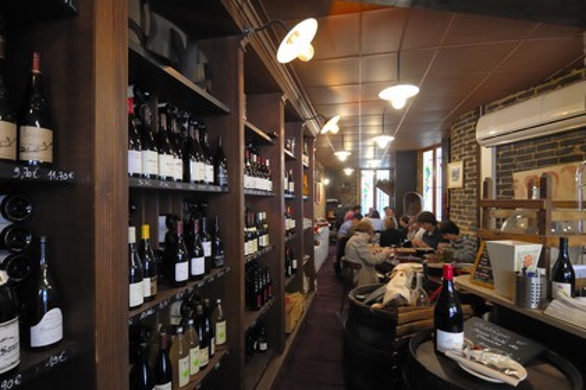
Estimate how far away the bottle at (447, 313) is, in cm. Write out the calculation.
Endpoints: (450, 263), (450, 350)
Physical size: about 29.3 cm
Size in pixels = 350 - 263 = 87 px
Focal length: about 290 px
Distance = focal length * physical size / size in pixels = 290 * 29.3 / 87 = 97.7 cm
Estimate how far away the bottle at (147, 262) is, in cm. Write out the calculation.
Endpoints: (144, 224), (152, 298)
Physical size: about 31.0 cm
Size in pixels = sqrt((152 - 144)^2 + (298 - 224)^2) = 74 px
Distance = focal length * physical size / size in pixels = 290 * 31.0 / 74 = 121.5 cm
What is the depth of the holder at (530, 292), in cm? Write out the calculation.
Endpoints: (531, 271), (531, 309)
Physical size: about 16.9 cm
Size in pixels = 309 - 271 = 38 px
Distance = focal length * physical size / size in pixels = 290 * 16.9 / 38 = 129.0 cm
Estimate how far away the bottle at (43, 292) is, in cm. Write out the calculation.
Endpoints: (46, 236), (45, 348)
Physical size: about 30.7 cm
Size in pixels = sqrt((46 - 45)^2 + (348 - 236)^2) = 112 px
Distance = focal length * physical size / size in pixels = 290 * 30.7 / 112 = 79.5 cm
